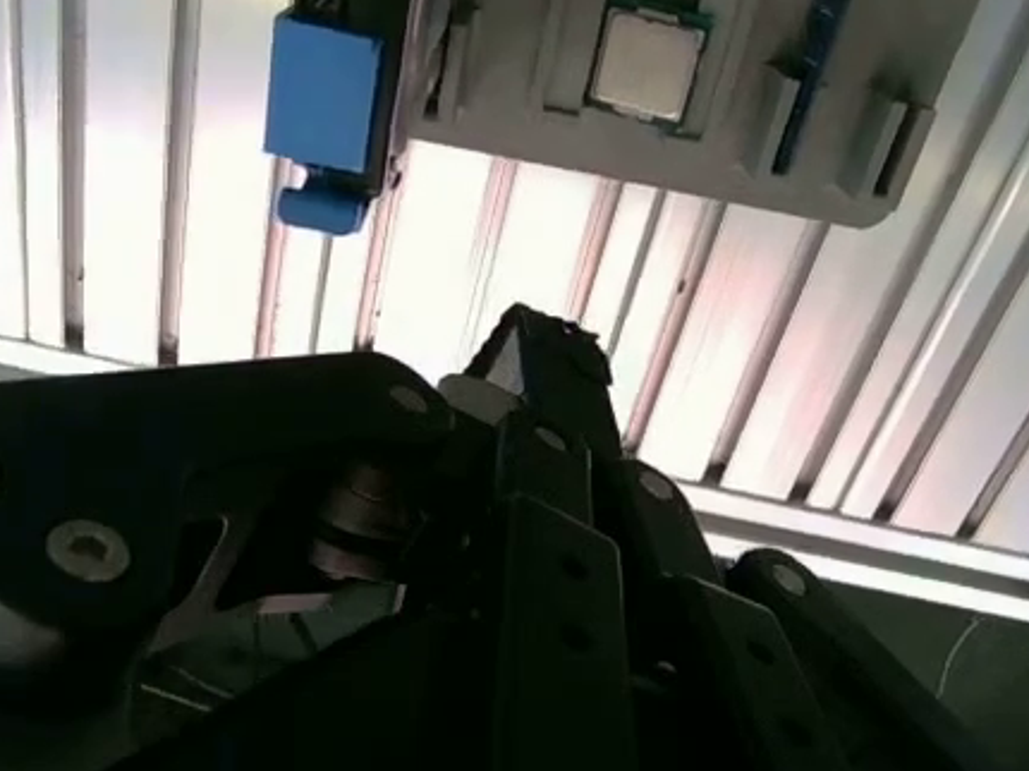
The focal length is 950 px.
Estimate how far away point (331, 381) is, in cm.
10.8
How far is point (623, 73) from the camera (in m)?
0.316
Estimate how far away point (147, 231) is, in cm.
37.2
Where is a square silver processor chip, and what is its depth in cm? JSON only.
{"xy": [647, 61], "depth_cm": 31.2}
